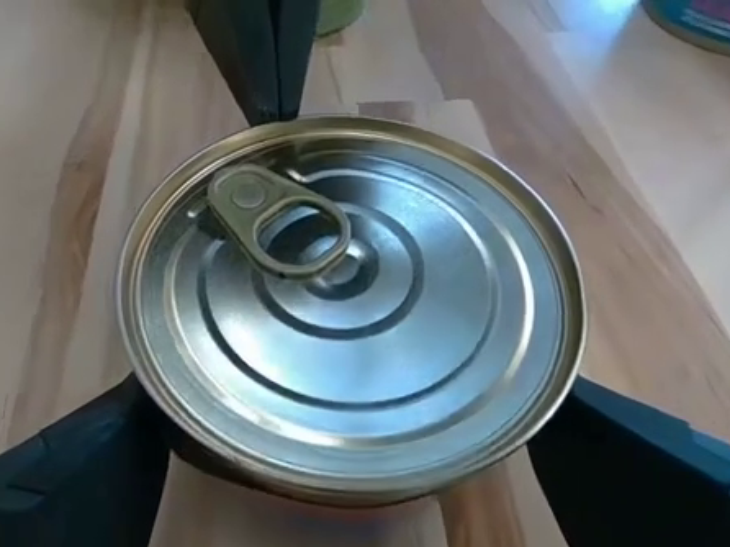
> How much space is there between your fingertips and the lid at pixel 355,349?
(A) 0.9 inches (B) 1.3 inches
(A) 0.9 inches
